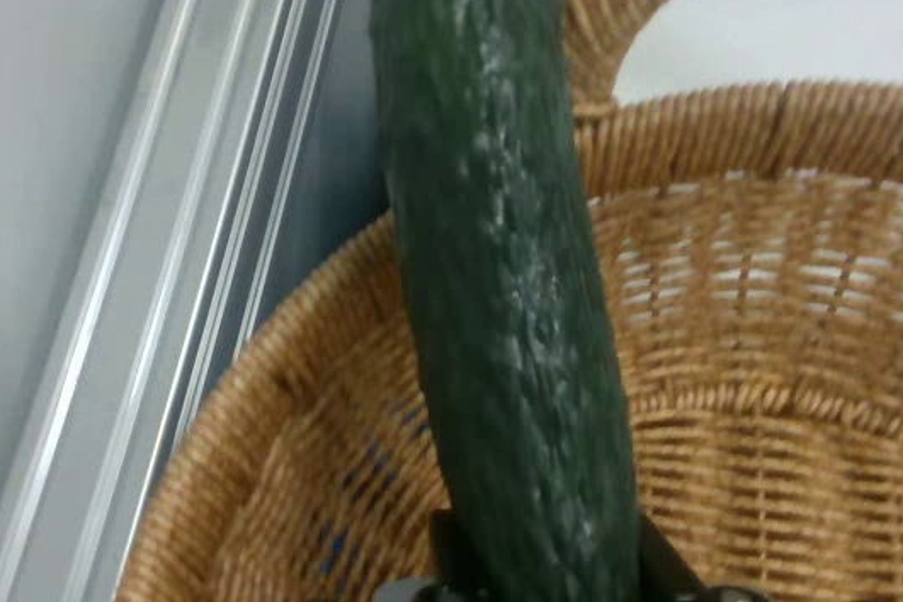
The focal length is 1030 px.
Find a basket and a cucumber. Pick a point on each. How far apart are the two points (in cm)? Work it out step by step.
Basket: pixel (757, 206), depth: about 24.9 cm
Cucumber: pixel (504, 298), depth: about 14.3 cm
Difference in the image plane: about 8.0 cm
Depth difference = 24.9 - 14.3 = 10.6 cm
Straight-line distance = sqrt(difference in the image plane^2 + depth difference^2) = sqrt(8.0^2 + 10.6^2) = 13.3 cm
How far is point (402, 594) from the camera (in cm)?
14.9
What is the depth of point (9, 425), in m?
0.363
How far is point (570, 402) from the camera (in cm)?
14.4
